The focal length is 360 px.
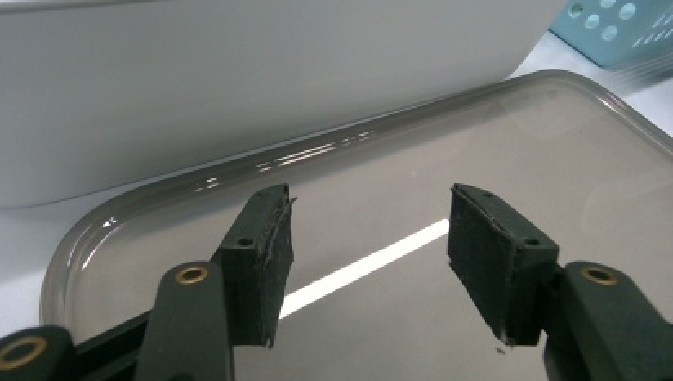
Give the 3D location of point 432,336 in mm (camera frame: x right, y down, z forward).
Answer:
(34, 52, 127)

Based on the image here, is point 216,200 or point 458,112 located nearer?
point 216,200

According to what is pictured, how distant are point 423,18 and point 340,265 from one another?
0.10 m

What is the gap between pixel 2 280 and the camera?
0.11 m

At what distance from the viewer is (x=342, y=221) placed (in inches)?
5.82

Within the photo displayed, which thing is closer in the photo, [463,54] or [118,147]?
[118,147]

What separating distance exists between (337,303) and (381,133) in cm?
9.1

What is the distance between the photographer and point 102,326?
110 millimetres

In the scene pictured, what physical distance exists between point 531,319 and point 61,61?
0.400ft

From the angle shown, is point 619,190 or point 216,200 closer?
point 216,200

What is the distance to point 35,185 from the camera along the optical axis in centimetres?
11.8

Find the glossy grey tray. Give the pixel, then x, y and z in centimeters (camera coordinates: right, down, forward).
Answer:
[445,151], at (5.6, -2.0, 18.3)

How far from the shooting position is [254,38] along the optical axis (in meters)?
0.11

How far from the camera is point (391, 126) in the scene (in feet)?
0.60

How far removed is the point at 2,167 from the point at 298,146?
0.10m

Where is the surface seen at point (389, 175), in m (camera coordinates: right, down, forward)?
(0.025, -0.007, 0.167)

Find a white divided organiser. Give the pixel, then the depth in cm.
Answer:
(234, 69), 11.7 cm

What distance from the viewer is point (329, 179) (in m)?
0.16

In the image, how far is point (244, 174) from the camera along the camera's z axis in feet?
0.50
